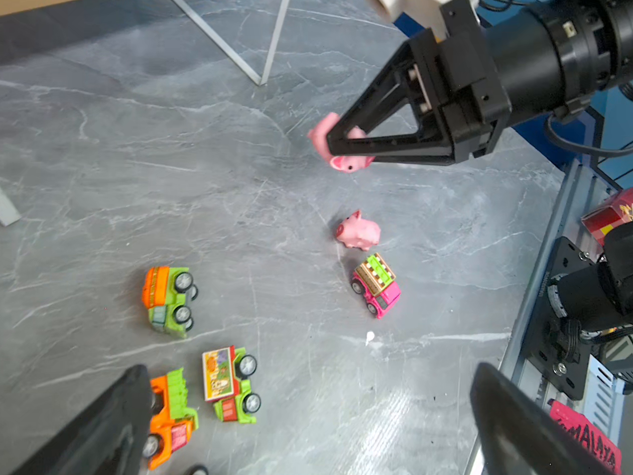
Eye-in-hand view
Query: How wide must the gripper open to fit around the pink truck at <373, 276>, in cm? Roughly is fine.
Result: 5 cm
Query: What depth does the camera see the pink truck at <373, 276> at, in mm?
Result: 311 mm
